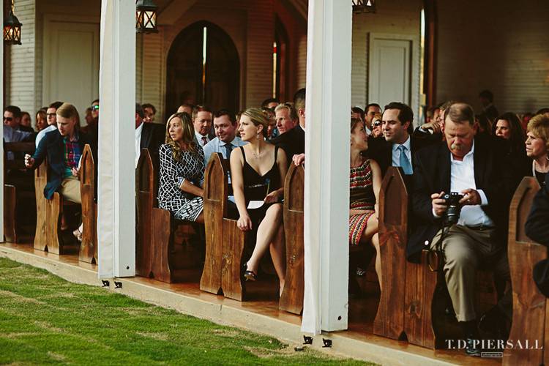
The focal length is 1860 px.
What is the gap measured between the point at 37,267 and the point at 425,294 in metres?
7.74

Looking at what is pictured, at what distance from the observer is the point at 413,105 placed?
3569 centimetres

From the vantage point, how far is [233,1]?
3713cm

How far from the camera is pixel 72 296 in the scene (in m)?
15.6

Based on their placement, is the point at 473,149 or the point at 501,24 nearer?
the point at 473,149

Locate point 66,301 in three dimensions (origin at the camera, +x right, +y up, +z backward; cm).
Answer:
(-168, -96, -1508)

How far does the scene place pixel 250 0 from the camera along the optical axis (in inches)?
1467

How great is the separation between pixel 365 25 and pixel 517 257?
24.2 metres

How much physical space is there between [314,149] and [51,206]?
7.39 metres

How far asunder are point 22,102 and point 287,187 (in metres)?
20.7

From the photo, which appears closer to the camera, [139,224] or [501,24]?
[139,224]

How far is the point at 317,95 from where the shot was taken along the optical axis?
11952 millimetres

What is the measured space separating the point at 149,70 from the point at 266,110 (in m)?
14.1

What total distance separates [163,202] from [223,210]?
2027mm

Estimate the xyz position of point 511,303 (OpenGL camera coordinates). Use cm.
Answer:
(140, -71, -1101)

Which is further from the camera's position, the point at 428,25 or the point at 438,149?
the point at 428,25

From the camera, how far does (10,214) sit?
20341 mm

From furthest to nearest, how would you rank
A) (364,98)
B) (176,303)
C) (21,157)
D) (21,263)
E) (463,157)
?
(364,98) > (21,157) > (21,263) > (176,303) > (463,157)

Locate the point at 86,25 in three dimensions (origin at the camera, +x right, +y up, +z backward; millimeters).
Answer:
(-3372, 2833, -33376)

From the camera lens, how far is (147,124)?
19620mm

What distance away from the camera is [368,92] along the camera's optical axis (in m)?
34.5

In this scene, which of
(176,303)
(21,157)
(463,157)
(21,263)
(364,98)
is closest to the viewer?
(463,157)

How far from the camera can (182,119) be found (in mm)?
16838
